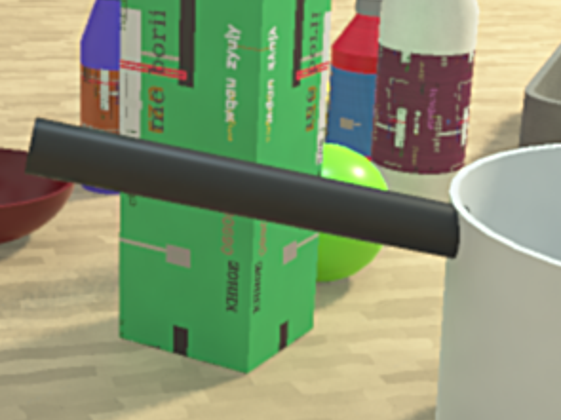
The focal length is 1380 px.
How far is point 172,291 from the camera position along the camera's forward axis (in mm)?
667

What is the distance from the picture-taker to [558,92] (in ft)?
3.715

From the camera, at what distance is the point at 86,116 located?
0.900 metres

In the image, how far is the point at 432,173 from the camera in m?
0.848

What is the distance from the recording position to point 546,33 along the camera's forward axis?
5.025ft

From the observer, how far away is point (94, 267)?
0.784 m
